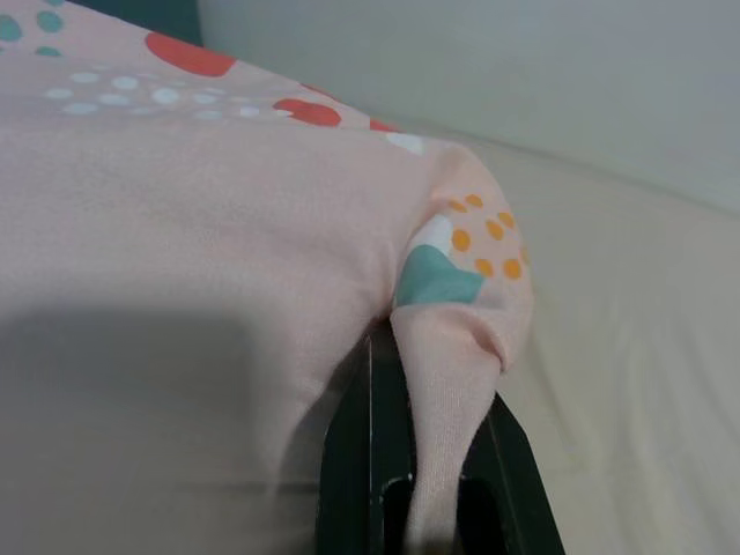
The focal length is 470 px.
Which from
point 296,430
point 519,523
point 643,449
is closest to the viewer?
point 519,523

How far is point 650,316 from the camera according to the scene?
1.744 ft

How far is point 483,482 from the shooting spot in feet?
0.209

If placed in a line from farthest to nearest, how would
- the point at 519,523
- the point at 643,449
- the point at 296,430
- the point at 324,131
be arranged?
the point at 643,449 → the point at 324,131 → the point at 296,430 → the point at 519,523

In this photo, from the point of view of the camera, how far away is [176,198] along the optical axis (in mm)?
88

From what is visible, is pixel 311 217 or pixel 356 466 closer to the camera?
pixel 356 466

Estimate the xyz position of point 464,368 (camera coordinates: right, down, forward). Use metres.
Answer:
(0.015, 0.015, 0.076)

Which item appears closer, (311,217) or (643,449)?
(311,217)

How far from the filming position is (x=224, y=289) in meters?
0.086

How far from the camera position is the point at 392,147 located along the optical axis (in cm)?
11.8

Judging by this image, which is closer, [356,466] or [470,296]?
[356,466]

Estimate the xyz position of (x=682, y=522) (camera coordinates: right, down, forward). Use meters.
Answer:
(0.247, 0.196, 0.375)

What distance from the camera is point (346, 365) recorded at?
9.1cm

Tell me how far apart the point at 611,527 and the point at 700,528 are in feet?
0.249

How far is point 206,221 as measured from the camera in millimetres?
89

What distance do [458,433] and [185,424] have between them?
0.154ft

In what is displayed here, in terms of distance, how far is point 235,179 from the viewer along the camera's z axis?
0.303ft

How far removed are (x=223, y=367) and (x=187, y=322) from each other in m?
0.010

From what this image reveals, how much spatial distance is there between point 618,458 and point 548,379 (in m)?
0.084

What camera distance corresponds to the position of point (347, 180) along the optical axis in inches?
4.10

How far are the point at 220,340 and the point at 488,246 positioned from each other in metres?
0.067

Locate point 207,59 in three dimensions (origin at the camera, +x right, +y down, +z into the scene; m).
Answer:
(-0.053, -0.069, 0.152)

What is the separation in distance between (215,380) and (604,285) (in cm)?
55.7
